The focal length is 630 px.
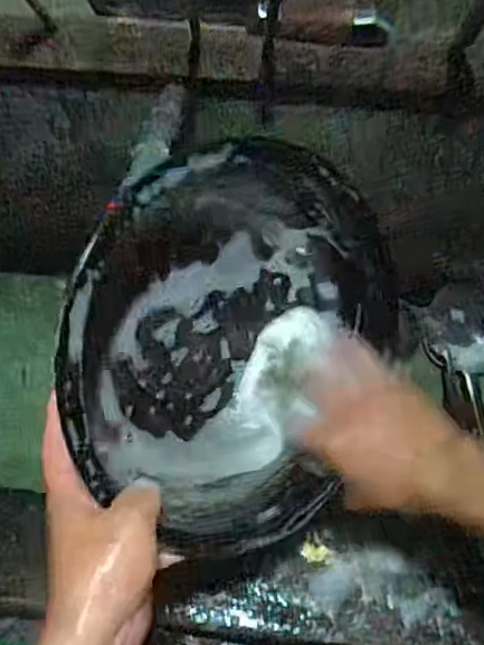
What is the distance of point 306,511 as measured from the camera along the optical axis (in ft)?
1.555

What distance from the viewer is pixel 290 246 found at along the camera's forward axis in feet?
1.770

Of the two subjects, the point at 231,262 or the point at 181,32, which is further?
the point at 181,32

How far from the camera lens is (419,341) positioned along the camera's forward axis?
969 mm

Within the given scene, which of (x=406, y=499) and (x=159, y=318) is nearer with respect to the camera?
(x=406, y=499)

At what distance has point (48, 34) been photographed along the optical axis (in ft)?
2.119

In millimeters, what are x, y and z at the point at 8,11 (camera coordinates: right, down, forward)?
(-231, -304, 640)

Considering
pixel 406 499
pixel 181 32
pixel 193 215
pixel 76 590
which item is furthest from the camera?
pixel 181 32

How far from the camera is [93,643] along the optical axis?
0.323m

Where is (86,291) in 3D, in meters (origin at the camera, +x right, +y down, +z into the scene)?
(-0.086, -0.017, 0.346)

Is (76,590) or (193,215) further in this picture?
(193,215)

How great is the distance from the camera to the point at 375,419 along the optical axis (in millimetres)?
466

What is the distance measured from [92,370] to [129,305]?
5.8 centimetres

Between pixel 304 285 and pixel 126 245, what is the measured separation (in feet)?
0.528

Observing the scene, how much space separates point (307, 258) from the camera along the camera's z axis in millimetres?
541

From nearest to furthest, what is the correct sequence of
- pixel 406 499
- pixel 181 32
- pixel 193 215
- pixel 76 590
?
1. pixel 76 590
2. pixel 406 499
3. pixel 193 215
4. pixel 181 32

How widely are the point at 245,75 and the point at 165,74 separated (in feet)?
0.266

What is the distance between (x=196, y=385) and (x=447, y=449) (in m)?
0.208

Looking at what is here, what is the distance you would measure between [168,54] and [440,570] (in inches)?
23.66

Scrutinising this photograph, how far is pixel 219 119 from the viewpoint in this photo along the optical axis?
0.672 metres

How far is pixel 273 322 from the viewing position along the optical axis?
0.558m

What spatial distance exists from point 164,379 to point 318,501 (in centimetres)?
15.6

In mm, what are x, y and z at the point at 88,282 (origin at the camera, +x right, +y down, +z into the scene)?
(-85, -22, 346)
